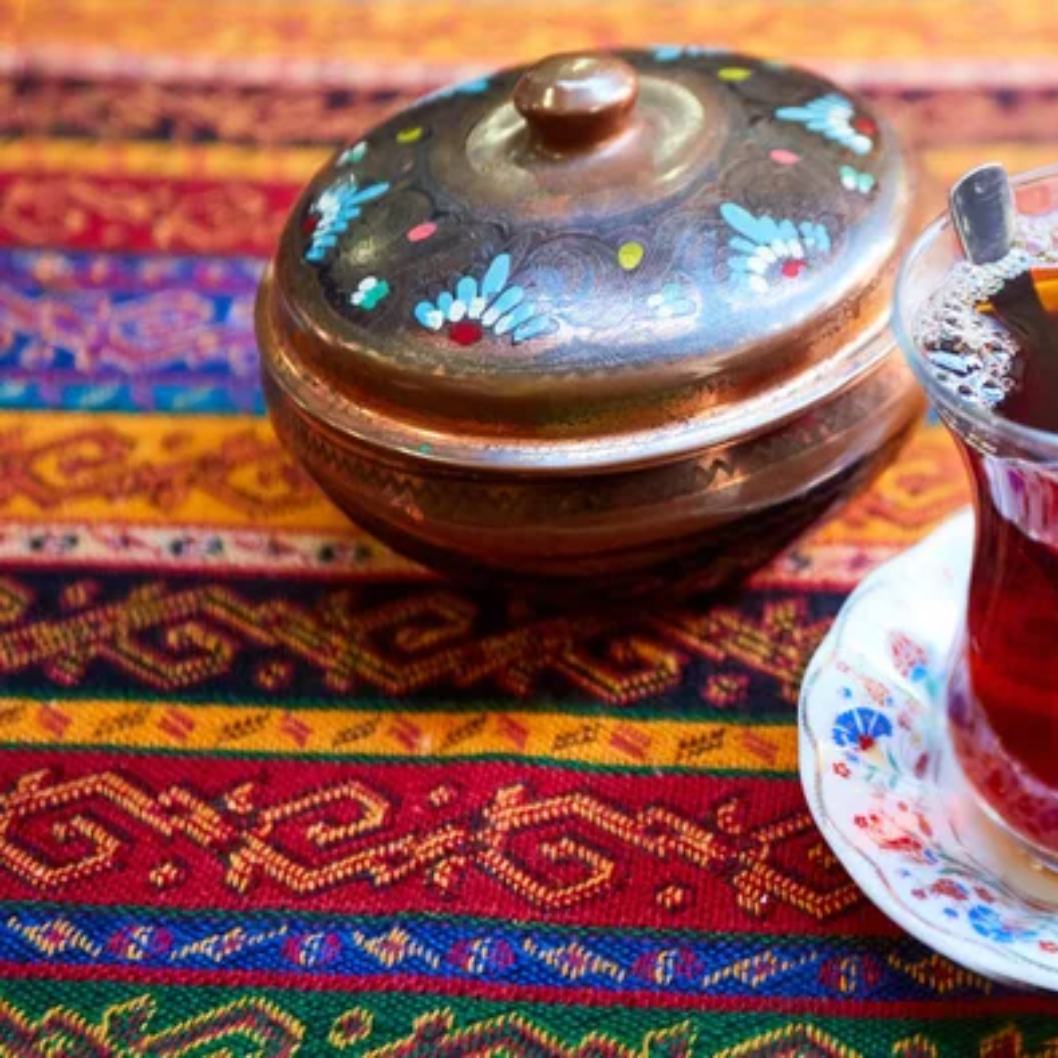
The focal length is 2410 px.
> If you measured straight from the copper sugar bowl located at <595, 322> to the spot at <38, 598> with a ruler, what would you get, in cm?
12.6 cm.
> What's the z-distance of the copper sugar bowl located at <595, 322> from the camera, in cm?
36.6 cm.
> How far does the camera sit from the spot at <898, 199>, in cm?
39.3 cm.
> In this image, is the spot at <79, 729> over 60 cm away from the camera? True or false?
False.
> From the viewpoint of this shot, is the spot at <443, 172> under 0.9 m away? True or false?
True.
